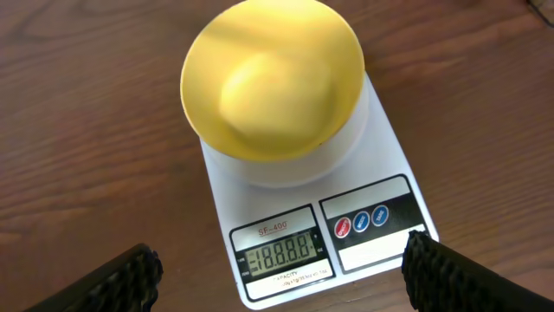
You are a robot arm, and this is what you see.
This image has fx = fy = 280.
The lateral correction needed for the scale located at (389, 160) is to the right.
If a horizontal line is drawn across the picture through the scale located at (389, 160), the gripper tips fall below it.
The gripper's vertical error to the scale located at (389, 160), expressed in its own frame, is 2.4 cm down.
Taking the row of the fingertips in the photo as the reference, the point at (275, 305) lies below it.
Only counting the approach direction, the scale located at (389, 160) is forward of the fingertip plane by 12.0 cm.
